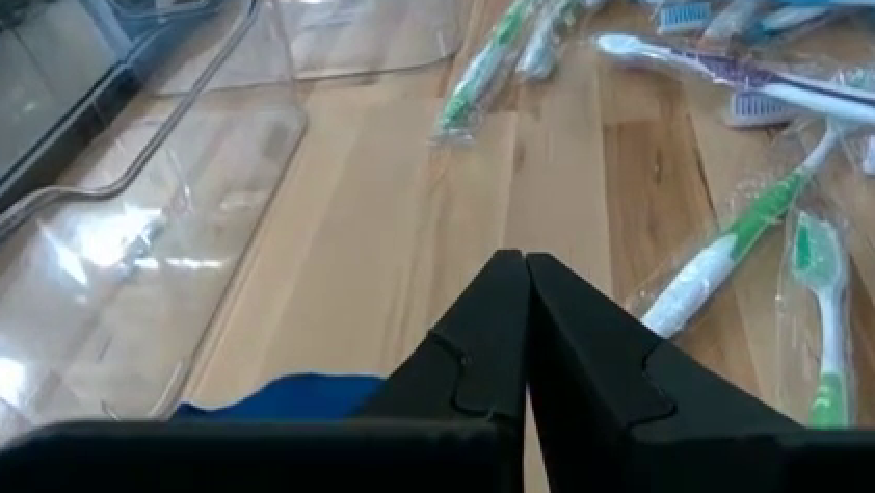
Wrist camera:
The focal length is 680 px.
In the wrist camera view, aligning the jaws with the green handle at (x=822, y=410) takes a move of 10 centimetres right and 8 centimetres down.
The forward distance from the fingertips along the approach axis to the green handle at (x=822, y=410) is 7 centimetres.
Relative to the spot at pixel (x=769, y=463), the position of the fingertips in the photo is higher.
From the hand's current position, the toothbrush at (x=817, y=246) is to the right.
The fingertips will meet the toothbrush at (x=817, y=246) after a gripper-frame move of 12 centimetres right, 5 centimetres down and 13 centimetres forward.
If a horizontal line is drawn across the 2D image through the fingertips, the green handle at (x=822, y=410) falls below it.
